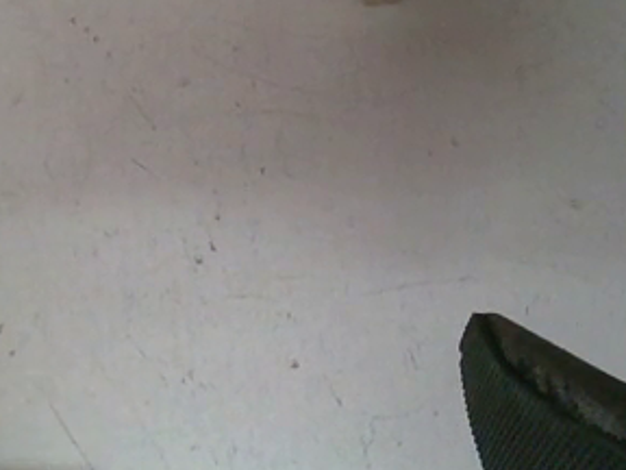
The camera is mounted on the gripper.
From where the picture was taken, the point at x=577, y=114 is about 25.4 cm away.
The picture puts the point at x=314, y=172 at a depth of 26.8 cm.
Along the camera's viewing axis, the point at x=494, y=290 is 25.5 cm out.
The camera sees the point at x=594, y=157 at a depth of 25.2 cm.
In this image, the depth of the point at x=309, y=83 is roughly 27.1 cm.
